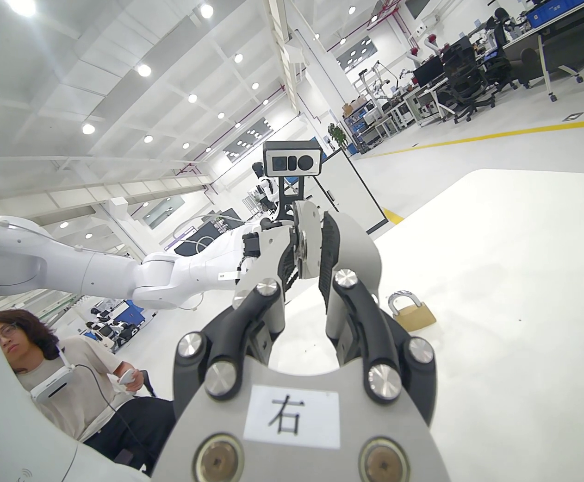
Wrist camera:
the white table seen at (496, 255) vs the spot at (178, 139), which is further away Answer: spot at (178, 139)
